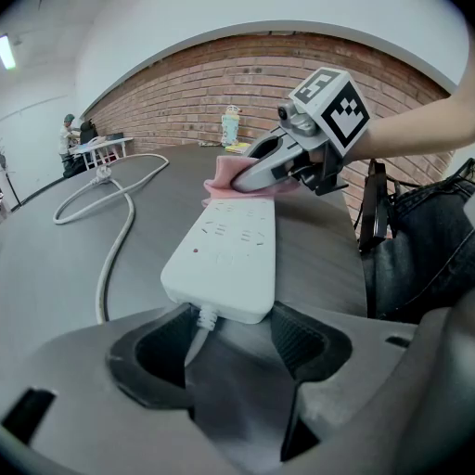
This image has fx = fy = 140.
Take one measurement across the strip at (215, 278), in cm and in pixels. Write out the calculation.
Actual size ≈ 8.5 cm
Opposite edges: (160, 278), (275, 278)
Apparent size = 275 − 160 = 115 px
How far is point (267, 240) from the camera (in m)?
0.133
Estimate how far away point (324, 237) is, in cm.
19.6
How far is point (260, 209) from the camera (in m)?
0.175
